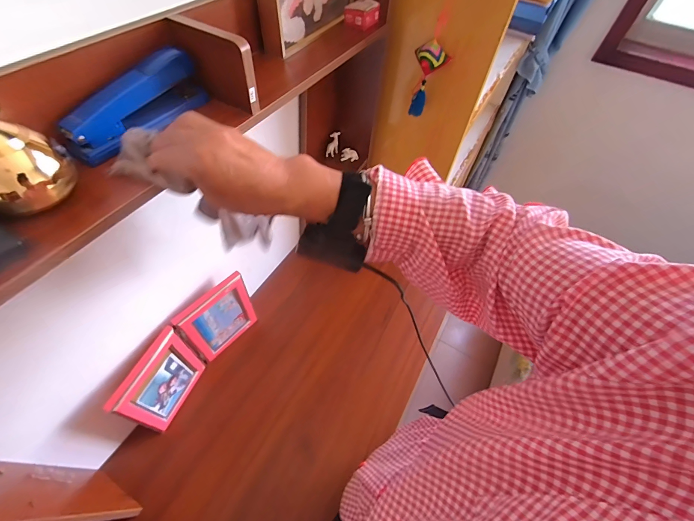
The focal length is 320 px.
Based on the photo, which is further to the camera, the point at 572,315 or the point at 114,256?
the point at 114,256

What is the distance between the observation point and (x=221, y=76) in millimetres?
353

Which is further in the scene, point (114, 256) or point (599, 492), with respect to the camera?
point (114, 256)

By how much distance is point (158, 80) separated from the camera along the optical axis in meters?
0.335

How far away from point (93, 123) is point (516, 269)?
0.396 m

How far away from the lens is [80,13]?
0.358 meters

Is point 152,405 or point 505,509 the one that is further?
point 152,405

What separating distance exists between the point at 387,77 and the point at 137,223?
0.587 metres

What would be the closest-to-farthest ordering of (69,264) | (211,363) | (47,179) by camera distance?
(47,179), (69,264), (211,363)

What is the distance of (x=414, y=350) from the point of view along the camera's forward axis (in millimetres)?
716

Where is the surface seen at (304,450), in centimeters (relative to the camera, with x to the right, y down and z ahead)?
(-8.1, 36.0, 61.1)

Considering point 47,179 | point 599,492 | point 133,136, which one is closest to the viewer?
point 599,492

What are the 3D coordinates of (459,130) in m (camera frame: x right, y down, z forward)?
(0.231, -0.269, 0.663)

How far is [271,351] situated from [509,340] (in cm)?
57.0

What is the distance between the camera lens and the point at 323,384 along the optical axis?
69.0cm

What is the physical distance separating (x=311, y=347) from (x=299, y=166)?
52.5 cm

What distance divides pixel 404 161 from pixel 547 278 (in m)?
0.566

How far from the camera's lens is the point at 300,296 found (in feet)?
2.636

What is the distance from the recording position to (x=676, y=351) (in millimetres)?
156

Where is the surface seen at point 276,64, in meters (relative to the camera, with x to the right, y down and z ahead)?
(-0.101, -0.281, 0.462)

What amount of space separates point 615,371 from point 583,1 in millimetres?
1402

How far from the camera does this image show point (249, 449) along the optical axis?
0.628 metres

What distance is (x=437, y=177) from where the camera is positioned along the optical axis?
0.326m
